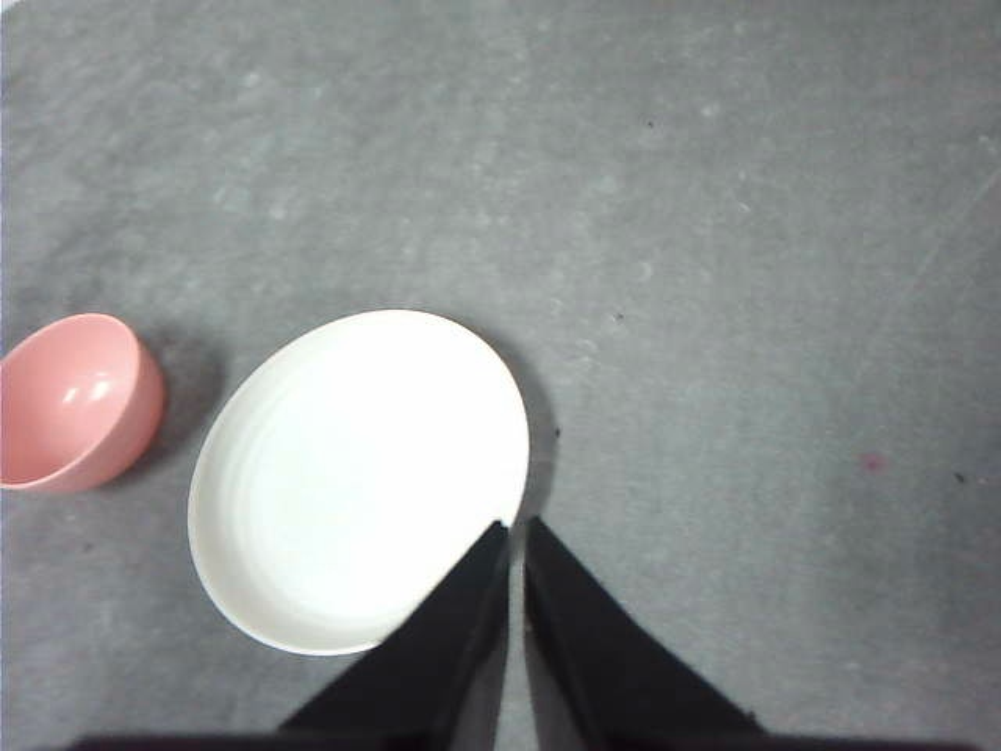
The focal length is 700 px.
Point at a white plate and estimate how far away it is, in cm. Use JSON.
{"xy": [369, 449], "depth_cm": 41.8}
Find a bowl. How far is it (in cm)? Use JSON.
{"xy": [82, 384], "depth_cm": 48.7}
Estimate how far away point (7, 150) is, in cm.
70.4
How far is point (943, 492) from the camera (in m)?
0.335
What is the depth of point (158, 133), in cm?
64.8
